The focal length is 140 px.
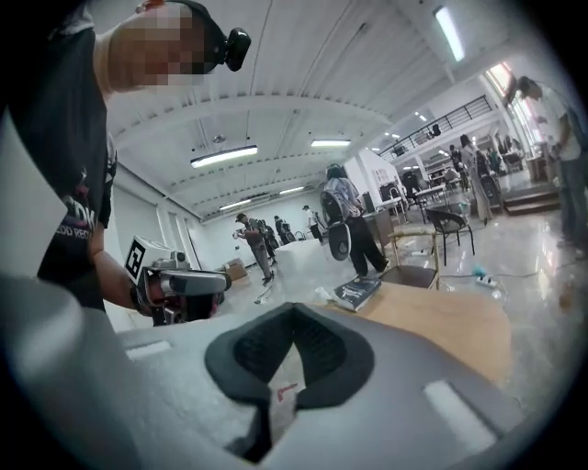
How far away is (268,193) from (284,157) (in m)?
1.749

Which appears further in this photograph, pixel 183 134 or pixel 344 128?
pixel 344 128

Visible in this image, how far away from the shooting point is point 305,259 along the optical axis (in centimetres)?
303.6

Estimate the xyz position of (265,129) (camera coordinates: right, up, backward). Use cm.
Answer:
(-57.3, 198.5, -225.3)

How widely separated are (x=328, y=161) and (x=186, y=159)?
432.0 centimetres

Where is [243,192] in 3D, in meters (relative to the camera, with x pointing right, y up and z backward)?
(-1.862, 1.509, -4.763)

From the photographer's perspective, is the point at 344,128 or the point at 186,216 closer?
the point at 344,128

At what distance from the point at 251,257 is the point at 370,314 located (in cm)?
480.6

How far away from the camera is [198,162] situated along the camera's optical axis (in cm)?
194.1

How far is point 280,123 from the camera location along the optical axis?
220.1cm

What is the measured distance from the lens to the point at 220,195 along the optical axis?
14.356 ft

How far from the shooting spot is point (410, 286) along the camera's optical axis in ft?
2.099

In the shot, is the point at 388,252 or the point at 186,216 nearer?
the point at 388,252

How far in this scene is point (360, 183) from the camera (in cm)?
458.5

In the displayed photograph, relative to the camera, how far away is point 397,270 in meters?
0.919

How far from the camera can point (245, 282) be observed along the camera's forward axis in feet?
12.864

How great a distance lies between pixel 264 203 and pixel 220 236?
2.013 m
